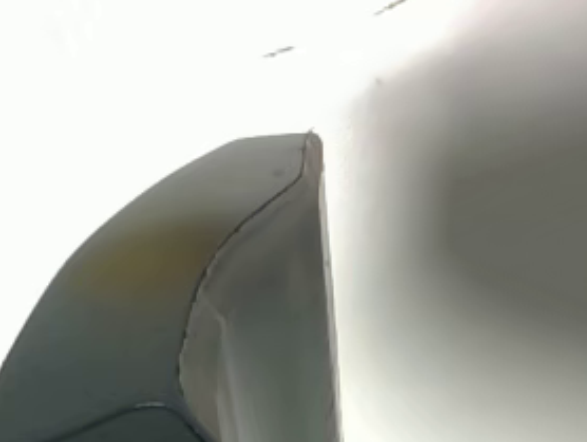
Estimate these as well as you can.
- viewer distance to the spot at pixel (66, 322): 3 in.
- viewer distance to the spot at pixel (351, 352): 9 in.
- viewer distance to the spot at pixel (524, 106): 8 in.
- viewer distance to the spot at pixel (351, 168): 8 in.
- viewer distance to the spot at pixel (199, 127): 9 in.
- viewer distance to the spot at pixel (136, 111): 9 in.
